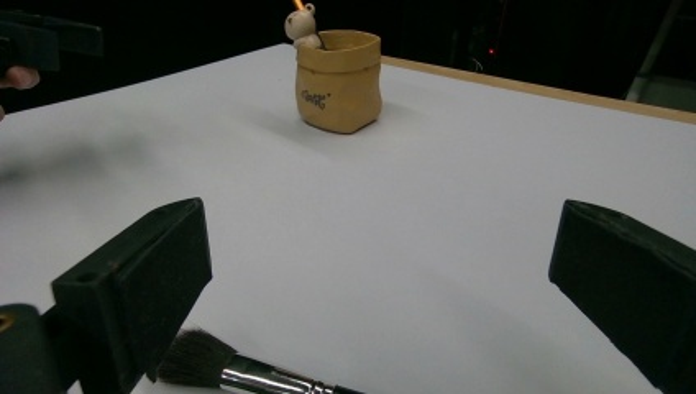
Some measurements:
Q: To pick up the tan sack-shaped pot, how wide is it across (cm)? Answer in JSON.
A: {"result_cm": 7.7}
Q: Distance from camera: which is greater, the black-bristled brush or the tan sack-shaped pot? Answer in JSON.
A: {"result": "tan sack-shaped pot"}
Q: what's the real distance the black-bristled brush at pixel column 201, row 363 to the tan sack-shaped pot at pixel column 337, row 81
In cm, please. Answer in JSON.
A: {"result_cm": 23.8}
